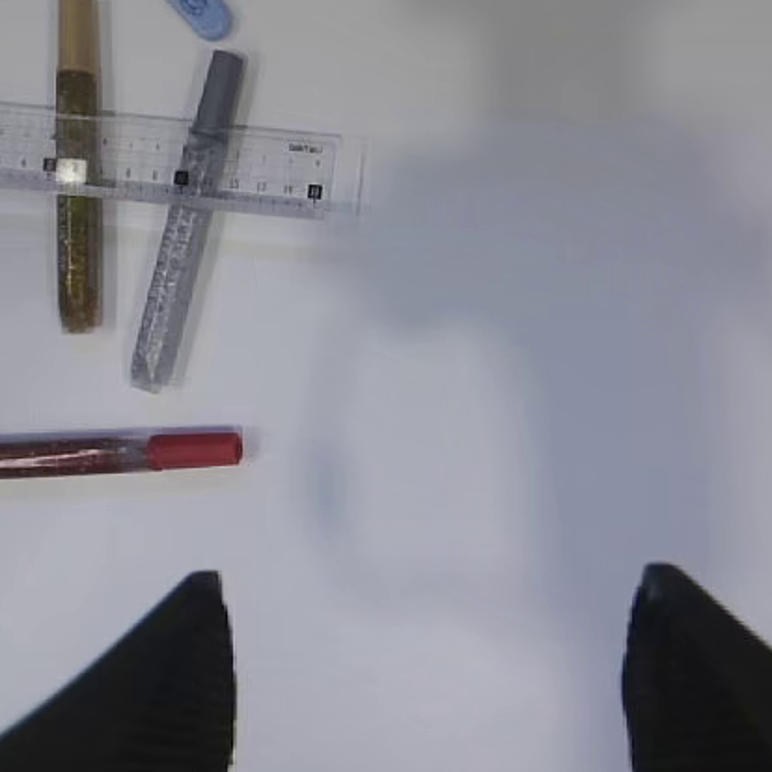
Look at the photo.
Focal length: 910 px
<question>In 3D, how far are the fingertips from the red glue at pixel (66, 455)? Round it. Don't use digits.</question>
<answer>Twenty-seven centimetres.</answer>
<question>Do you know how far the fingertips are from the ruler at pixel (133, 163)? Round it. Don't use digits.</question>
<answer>Twenty-eight centimetres.</answer>
